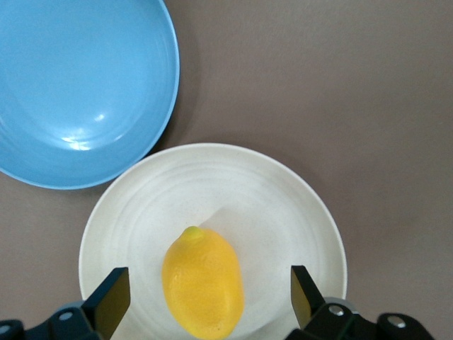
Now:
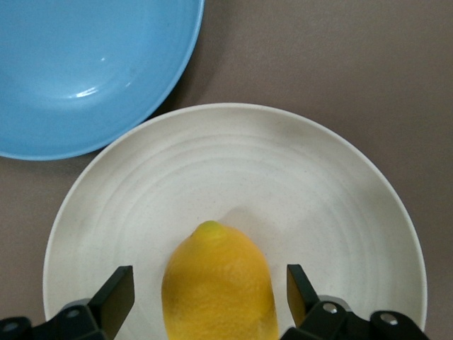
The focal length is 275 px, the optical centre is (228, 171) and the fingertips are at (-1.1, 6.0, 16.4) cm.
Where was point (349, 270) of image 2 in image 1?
[298, 255]
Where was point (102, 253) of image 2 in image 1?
[119, 251]
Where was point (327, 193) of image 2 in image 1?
[279, 200]
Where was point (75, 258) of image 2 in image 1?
[99, 256]
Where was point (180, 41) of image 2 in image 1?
[164, 96]
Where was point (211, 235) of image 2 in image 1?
[193, 236]
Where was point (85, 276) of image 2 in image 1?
[107, 269]
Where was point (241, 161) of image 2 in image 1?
[214, 180]
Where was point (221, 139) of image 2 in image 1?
[199, 165]
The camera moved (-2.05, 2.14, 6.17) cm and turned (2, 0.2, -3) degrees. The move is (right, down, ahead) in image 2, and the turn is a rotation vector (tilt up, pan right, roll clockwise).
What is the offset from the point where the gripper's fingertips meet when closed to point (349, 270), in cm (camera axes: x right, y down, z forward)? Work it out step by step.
Same point in image 1: (298, 255)
Lens distortion: small
With the camera's turn undone = (298, 255) rotated by (-2, -0.2, 3) degrees = (293, 269)
Parallax in x = 293 - 349 = -56 px
Pixels from centre = 293 - 228 = 65 px
Depth = (focal length · move right - pixels from centre · move ahead) / parallax = (275 · (-2.05) - 65 · 6.17) / (-56) = (-563.75 - 401.05) / (-56) = -964.8 / (-56) = 17.2 cm
Right of the camera = (x - centre x) · depth / focal length = (349 - 228) · 17.2 / 275 = 7.6 cm
Down from the camera = (y - centre y) · depth / focal length = (270 - 171) · 17.2 / 275 = 6.2 cm
Offset = (right, down, depth) - fingertips = (7.6, 6.2, 17.2) - (-1.1, 6.0, 16.4) = (8.7, 0.2, 0.8) cm
Between the fingers? no
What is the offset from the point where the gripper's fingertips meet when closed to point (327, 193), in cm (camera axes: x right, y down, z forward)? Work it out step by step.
Same point in image 1: (279, 200)
Lens distortion: small
With the camera's turn undone = (279, 200) rotated by (-2, -0.2, 3) degrees = (276, 212)
Parallax in x = 276 - 327 = -51 px
Pixels from centre = 276 - 228 = 48 px
Depth = (focal length · move right - pixels from centre · move ahead) / parallax = (275 · (-2.05) - 48 · 6.17) / (-51) = (-563.75 - 296.16) / (-51) = -859.91 / (-51) = 16.9 cm
Right of the camera = (x - centre x) · depth / focal length = (327 - 228) · 16.9 / 275 = 6.1 cm
Down from the camera = (y - centre y) · depth / focal length = (193 - 171) · 16.9 / 275 = 1.4 cm
Offset = (right, down, depth) - fingertips = (6.1, 1.4, 16.9) - (-1.1, 6.0, 16.4) = (7.2, -4.6, 0.5) cm
Between the fingers? no
